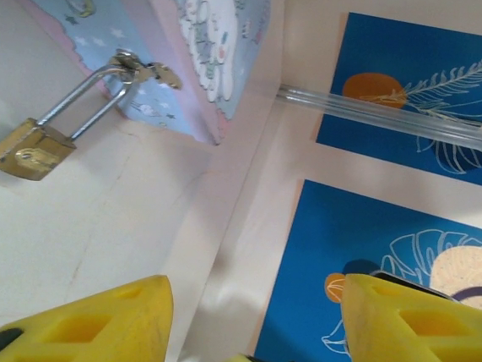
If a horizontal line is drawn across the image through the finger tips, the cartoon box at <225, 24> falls above it.
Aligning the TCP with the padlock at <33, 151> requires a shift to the left.
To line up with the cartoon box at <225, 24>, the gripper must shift left.
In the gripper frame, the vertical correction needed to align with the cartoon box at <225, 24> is 0.060 m up.
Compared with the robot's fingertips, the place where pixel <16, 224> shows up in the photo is higher.
